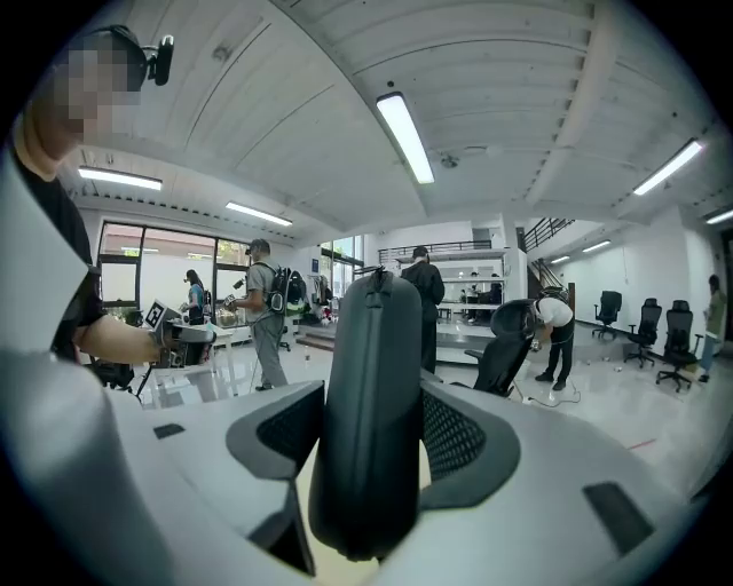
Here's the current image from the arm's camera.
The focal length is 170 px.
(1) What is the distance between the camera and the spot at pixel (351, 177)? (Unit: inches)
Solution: It's 86.5 inches away.
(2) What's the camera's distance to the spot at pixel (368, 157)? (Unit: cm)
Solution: Estimated at 178.9 centimeters.
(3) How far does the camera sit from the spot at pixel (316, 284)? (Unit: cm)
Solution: 530.4 centimeters, roughly.
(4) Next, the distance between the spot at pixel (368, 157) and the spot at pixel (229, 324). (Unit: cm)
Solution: Somewhere around 455.1 centimeters.
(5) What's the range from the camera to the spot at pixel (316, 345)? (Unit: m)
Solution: I'd say 3.810 meters.
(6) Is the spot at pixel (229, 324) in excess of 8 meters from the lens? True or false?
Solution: false
